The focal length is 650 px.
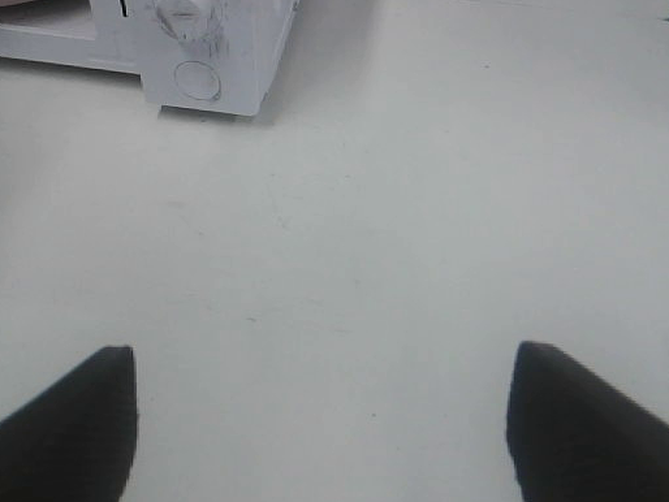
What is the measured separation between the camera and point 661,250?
0.472m

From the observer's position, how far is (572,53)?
0.619 metres

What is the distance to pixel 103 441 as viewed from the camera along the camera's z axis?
0.102m

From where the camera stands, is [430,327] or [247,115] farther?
[247,115]

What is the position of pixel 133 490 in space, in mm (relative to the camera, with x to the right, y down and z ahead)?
(-106, 126, 349)

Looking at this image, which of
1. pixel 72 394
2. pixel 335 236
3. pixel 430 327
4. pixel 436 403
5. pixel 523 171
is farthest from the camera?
pixel 523 171

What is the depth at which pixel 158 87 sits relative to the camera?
0.505 metres

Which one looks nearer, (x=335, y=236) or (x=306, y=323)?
(x=306, y=323)

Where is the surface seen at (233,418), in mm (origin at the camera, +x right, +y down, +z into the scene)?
(-58, 95, 375)

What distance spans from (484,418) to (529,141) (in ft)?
0.831

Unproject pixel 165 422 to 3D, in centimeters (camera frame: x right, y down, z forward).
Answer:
(-9.5, 9.6, 37.2)

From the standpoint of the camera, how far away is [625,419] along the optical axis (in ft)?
0.298

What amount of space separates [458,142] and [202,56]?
21.5cm

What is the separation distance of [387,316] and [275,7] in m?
0.265

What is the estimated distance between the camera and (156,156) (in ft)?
1.656

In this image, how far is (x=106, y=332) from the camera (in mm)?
406

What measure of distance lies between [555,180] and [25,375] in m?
0.396

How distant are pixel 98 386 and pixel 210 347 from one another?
1.009 feet

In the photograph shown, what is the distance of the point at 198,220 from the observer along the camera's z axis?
1.528 feet

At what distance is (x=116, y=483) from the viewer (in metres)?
0.109

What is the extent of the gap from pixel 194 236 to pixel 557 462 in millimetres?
379

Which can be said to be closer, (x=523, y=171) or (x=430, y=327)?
(x=430, y=327)

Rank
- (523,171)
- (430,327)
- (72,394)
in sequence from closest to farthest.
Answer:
1. (72,394)
2. (430,327)
3. (523,171)
